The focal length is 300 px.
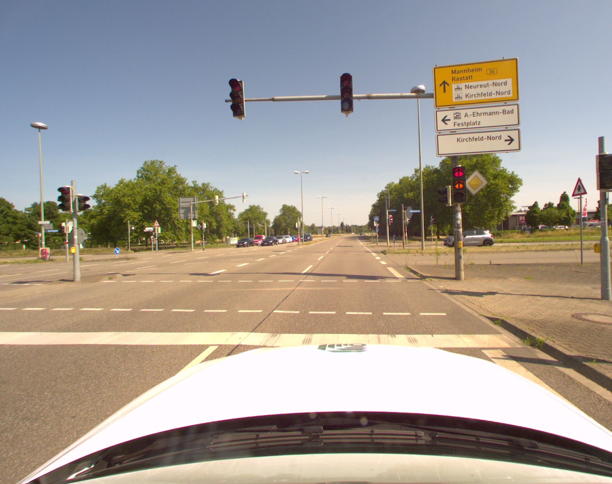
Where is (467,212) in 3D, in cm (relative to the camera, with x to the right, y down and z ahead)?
(2458, -434, 4215)

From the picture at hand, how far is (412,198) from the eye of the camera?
192 feet

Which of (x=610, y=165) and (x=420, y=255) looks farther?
(x=420, y=255)

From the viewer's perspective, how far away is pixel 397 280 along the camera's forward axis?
9.33 metres

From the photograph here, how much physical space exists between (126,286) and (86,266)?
14954 millimetres

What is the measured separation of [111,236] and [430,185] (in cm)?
5423

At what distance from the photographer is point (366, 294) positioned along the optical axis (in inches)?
288

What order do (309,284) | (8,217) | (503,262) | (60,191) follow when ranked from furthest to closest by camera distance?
(8,217)
(503,262)
(60,191)
(309,284)

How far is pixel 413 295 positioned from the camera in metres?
7.08

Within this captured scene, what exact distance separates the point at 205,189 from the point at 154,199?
19.2m

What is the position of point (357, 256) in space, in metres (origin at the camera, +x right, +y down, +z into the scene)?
(3.54, 0.94, 19.44)

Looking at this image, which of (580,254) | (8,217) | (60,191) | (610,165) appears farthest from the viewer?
(8,217)

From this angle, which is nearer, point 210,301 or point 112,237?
point 210,301

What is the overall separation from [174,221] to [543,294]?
54685mm

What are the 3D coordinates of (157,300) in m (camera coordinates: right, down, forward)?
(-3.43, 1.35, 7.48)

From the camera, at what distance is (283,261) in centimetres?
1733

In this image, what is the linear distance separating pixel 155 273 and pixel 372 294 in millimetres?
9641

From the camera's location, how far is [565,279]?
26.6 ft

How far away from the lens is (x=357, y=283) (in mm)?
8948

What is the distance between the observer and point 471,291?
23.5 feet

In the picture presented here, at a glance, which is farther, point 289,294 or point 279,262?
point 279,262

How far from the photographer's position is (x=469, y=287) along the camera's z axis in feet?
25.2

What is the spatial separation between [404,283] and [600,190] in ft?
16.8
